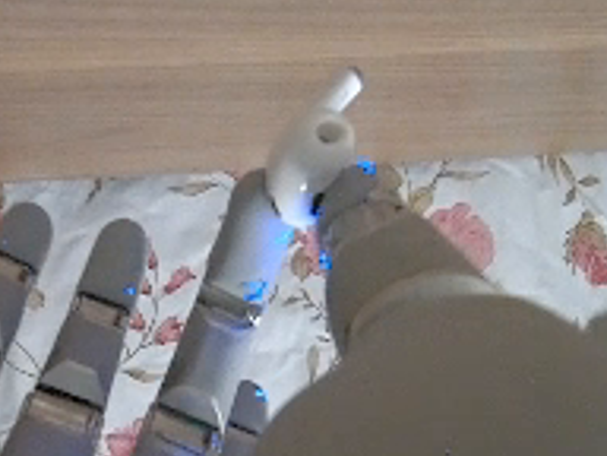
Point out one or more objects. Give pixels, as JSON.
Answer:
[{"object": "AirPod", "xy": [308, 128]}]

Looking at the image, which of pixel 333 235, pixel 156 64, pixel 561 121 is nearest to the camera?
pixel 333 235

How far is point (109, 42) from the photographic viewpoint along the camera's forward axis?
1.098 feet

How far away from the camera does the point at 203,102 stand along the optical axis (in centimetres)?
40.8

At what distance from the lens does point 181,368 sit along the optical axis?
144 mm

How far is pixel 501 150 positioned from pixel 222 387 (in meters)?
0.44

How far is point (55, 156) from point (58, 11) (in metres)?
0.17

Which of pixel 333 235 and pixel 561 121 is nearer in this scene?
pixel 333 235

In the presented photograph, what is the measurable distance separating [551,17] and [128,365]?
1.099 feet

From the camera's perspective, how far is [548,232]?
56.8cm

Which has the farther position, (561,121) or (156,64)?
(561,121)

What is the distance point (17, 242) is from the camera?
0.503ft

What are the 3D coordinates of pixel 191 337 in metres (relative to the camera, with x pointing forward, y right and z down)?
(0.149, -0.025, 0.022)

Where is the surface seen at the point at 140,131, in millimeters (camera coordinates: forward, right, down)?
(436, -102, -52)

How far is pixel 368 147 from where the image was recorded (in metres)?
0.51

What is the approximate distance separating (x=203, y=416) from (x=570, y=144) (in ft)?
1.54

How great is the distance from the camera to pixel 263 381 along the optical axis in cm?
52.9

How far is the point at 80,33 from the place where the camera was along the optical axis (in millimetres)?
323
